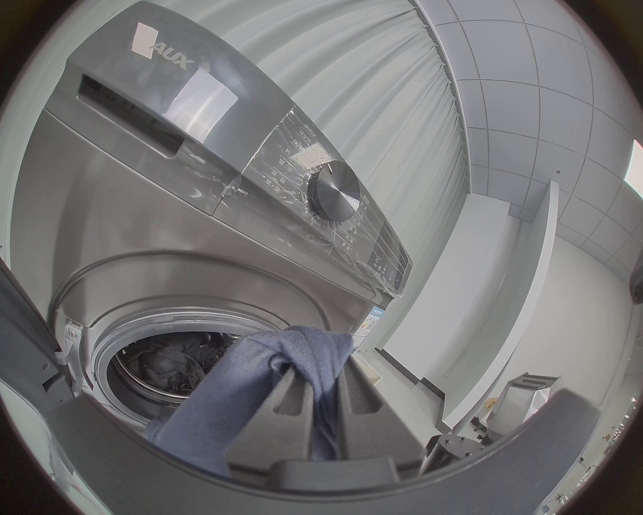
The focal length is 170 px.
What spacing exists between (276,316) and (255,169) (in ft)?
0.57

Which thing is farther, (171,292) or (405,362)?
(405,362)

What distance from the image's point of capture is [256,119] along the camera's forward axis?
10.9 centimetres

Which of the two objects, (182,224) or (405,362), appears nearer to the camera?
(182,224)

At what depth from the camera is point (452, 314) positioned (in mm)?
1892

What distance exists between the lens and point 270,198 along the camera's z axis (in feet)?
0.46

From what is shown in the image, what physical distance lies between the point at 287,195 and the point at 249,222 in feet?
0.13

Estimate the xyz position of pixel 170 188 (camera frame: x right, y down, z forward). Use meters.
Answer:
(-0.110, -0.050, 0.097)

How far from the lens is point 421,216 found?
1.45 meters

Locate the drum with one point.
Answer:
(167, 362)

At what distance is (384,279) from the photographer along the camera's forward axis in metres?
0.30

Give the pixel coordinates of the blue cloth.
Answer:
(267, 375)

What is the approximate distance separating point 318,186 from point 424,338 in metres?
2.58

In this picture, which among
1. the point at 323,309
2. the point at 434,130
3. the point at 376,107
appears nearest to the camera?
the point at 323,309

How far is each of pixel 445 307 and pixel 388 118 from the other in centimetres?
227.1

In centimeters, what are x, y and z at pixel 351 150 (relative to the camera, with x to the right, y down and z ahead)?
(15.8, -54.6, 80.0)

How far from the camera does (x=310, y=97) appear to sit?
58.4 cm

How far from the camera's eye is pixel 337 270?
0.745 feet

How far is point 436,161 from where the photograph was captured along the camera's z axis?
1.30 m
